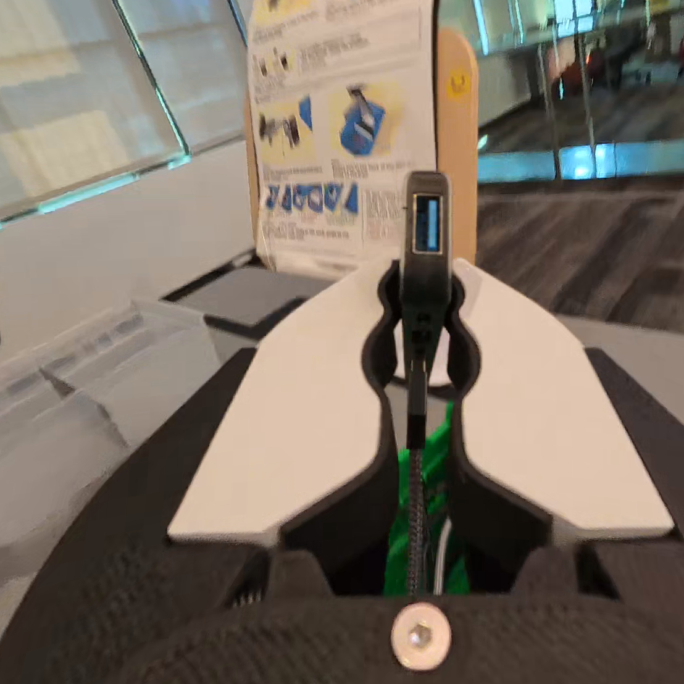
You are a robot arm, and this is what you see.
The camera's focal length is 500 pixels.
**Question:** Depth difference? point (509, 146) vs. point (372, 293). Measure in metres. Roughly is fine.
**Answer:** Close to 4.1 meters.

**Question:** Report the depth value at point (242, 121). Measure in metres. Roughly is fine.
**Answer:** Somewhere near 3.4 meters.

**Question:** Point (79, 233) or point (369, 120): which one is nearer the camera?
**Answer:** Should be point (369, 120).

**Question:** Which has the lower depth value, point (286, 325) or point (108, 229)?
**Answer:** That would be point (286, 325).

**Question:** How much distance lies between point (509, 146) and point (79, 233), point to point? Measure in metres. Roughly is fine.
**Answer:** About 3.4 meters.

